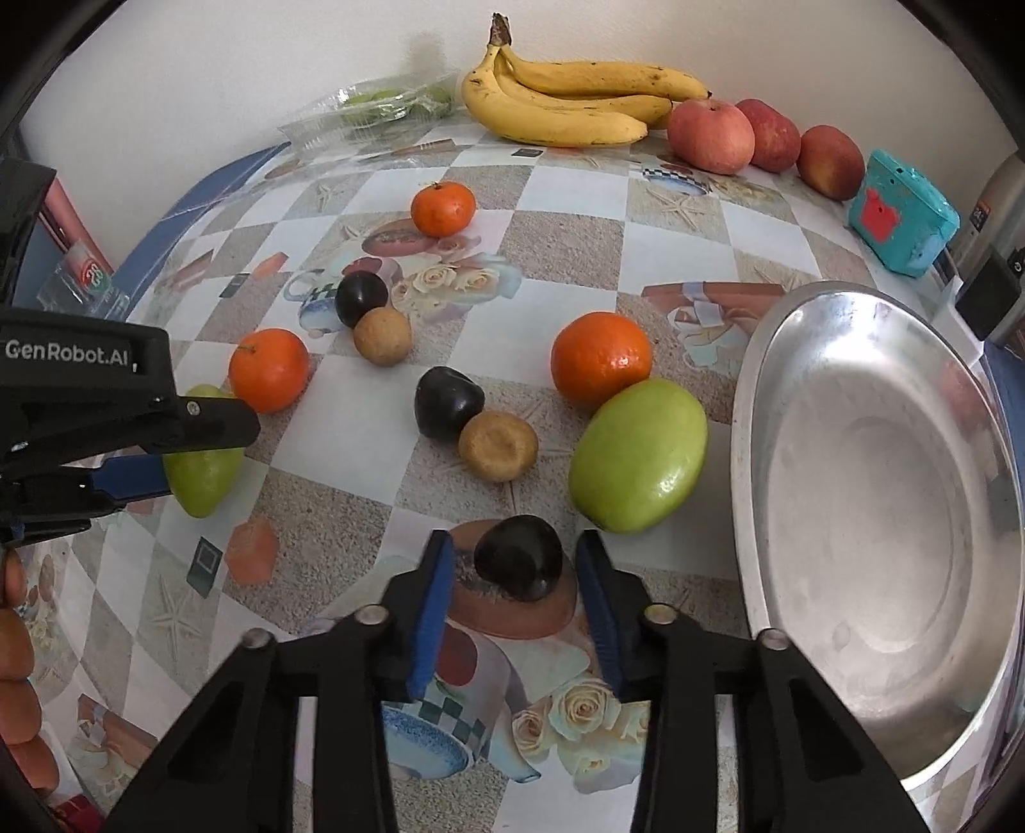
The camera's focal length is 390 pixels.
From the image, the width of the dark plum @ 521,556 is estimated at 2.6 cm.
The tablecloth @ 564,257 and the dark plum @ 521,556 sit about 15.0 cm from each other.
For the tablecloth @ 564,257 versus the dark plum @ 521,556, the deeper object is the tablecloth.
